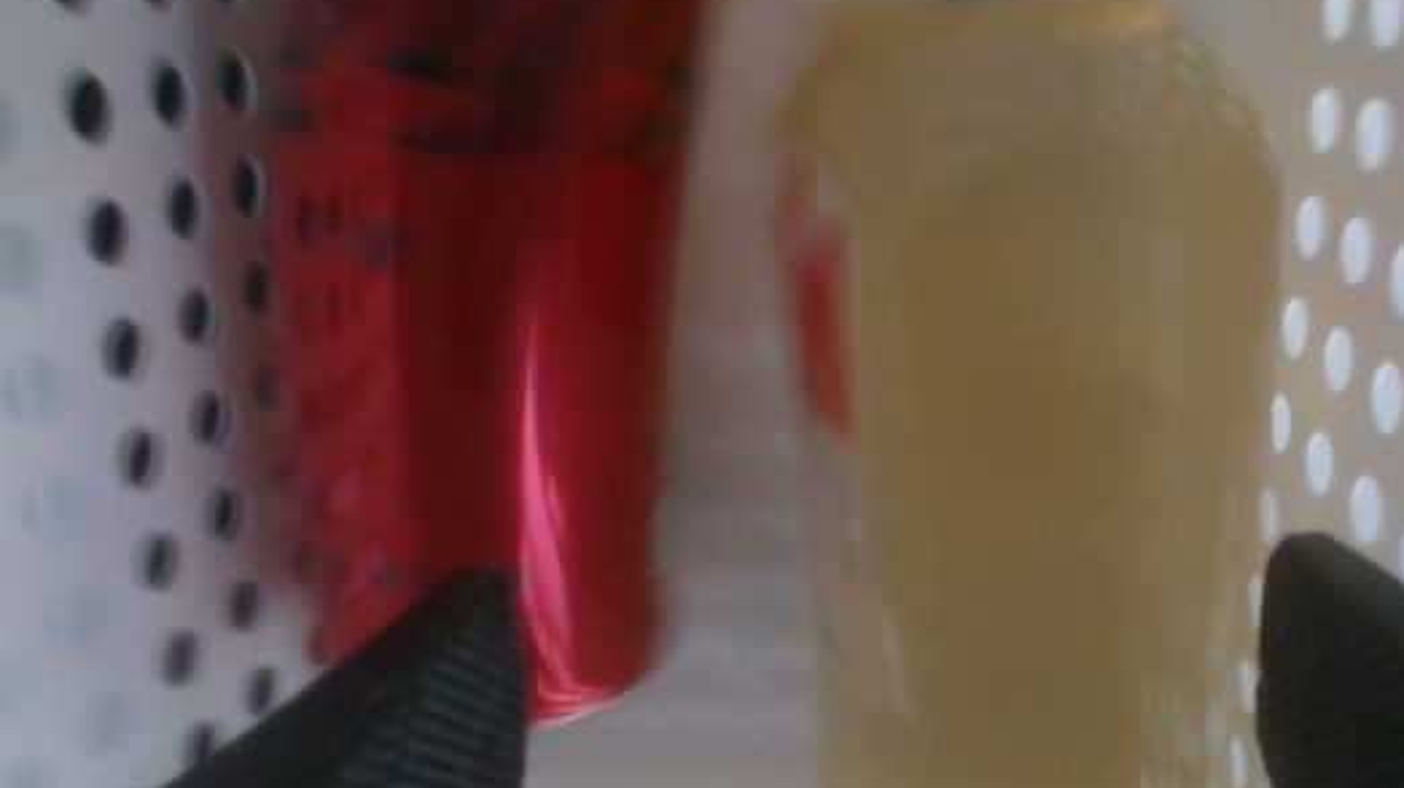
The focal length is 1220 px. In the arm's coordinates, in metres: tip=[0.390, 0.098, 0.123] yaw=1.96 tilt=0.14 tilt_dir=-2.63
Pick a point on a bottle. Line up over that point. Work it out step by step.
Bottle: at (1031, 211)
Where the gripper would land: (896, 398)
Gap right in the picture ≈ 0.023 m
Gap up in the picture ≈ 0.032 m
Picture right, in the arm's axes = (cos(yaw), sin(yaw)) = (cos(1.96), sin(1.96)) = (-0.379, 0.925)
Picture up, in the arm's axes = (-sin(yaw), cos(yaw)) = (-0.925, -0.379)
Move = gap right × picture right + gap up × picture up = 0.023 × (-0.379, 0.925) + 0.032 × (-0.925, -0.379) = (-0.038, 0.009) m
Target = tip + move = (0.390, 0.098) + (-0.038, 0.009) = (0.352, 0.107) m
Distance to move = √((-0.038)² + 0.009²) = 0.039 m
Lined up to begin with (within 0.02 m)? 0.039 ≥ 0.02, so no
